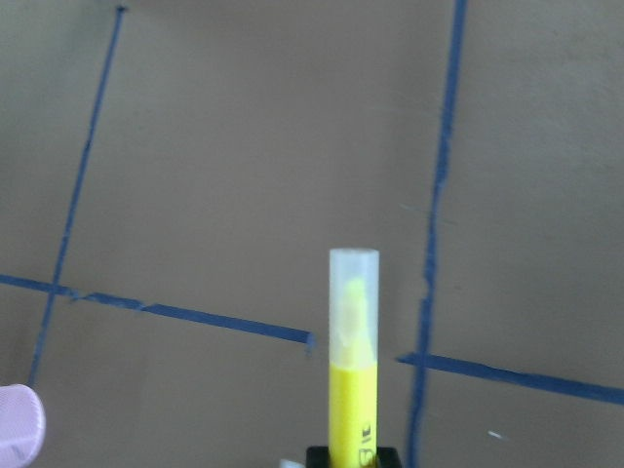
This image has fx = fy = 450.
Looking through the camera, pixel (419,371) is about 339 millimeters away.
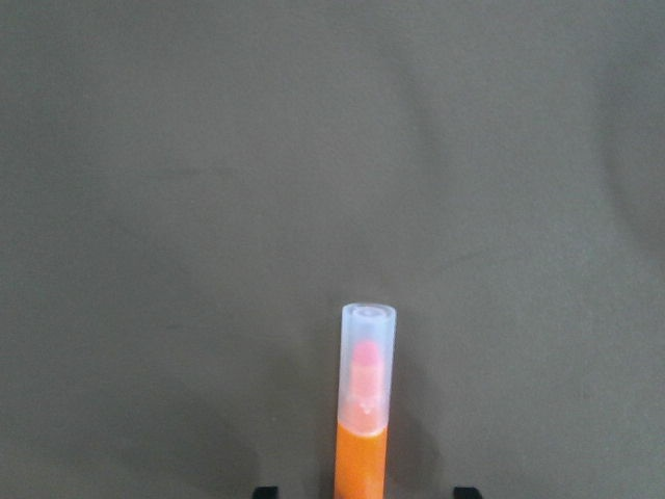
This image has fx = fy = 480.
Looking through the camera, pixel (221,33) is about 131 millimeters away.
